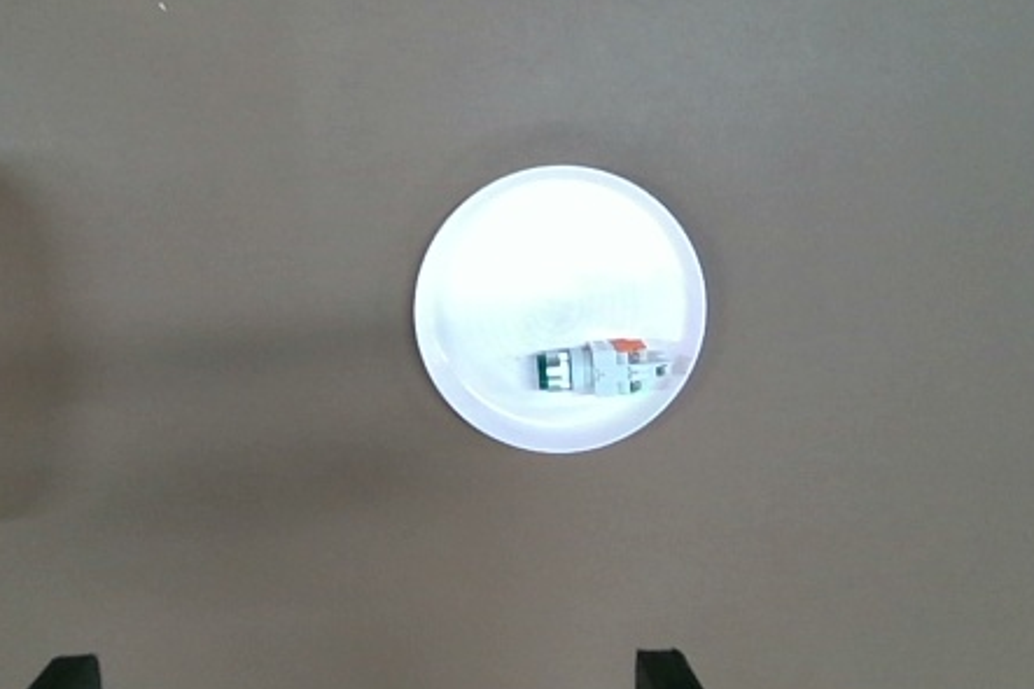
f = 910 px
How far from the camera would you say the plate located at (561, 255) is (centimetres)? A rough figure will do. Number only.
58
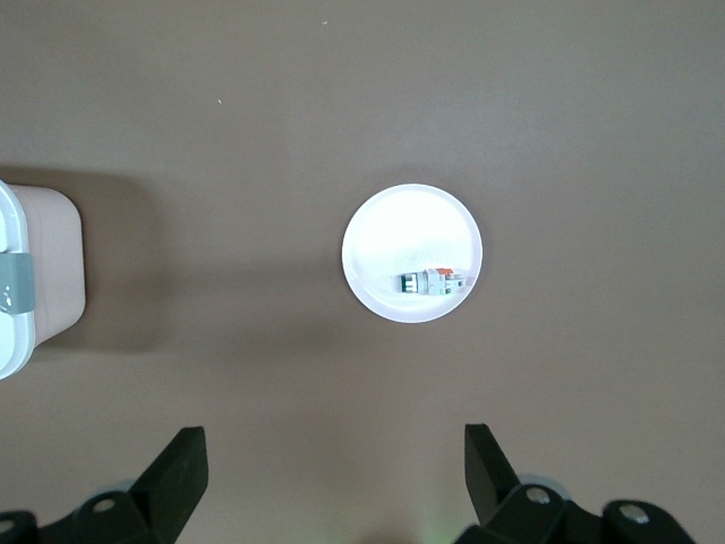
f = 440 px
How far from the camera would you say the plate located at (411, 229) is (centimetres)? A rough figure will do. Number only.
58
